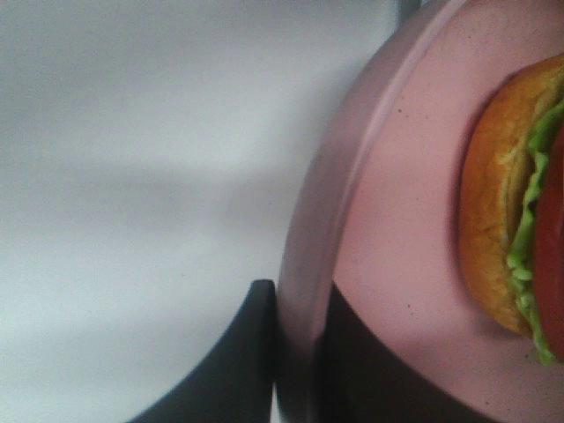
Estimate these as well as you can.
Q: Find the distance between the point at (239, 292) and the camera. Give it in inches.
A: Looks like 8.0 in.
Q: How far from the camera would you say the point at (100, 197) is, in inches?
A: Somewhere near 7.0 in.
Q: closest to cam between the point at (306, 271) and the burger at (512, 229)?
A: Looks like the point at (306, 271).
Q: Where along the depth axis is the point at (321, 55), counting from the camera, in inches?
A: 7.9 in.
